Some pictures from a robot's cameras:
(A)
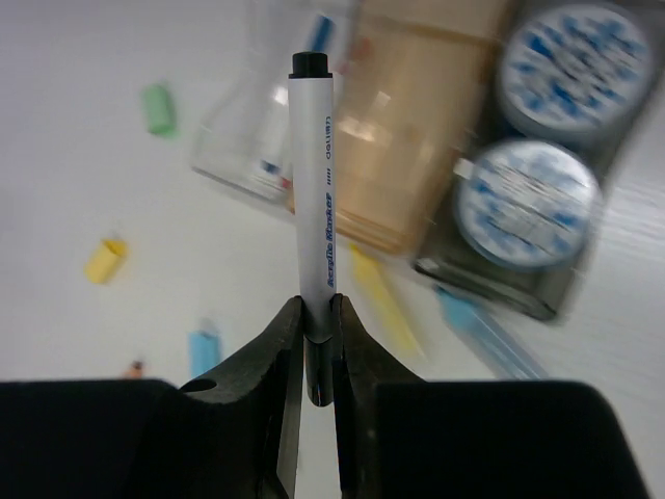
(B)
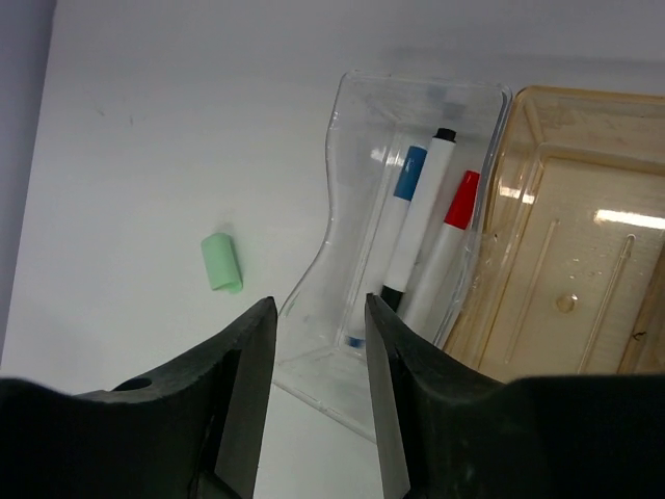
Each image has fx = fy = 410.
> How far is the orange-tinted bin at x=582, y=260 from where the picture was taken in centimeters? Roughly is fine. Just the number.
20
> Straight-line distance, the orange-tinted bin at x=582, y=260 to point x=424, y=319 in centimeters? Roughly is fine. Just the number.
9
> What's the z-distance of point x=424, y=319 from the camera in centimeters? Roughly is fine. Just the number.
24
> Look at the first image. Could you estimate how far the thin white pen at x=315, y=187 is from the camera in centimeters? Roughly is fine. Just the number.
12
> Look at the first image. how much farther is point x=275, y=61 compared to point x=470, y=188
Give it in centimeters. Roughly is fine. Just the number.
12
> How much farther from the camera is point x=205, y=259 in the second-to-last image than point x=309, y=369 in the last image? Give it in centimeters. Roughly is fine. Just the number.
7
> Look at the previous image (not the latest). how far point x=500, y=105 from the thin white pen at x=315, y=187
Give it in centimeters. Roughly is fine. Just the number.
14
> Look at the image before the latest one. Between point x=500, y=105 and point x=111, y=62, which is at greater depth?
point x=111, y=62
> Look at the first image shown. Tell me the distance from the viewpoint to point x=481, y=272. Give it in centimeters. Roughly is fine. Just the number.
23
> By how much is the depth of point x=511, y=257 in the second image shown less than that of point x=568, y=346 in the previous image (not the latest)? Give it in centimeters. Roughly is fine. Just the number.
4
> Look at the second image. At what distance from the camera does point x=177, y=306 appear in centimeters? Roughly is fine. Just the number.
34
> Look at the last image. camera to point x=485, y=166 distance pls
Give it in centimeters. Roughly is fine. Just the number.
16
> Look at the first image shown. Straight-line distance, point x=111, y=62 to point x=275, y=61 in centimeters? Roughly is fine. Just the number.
18
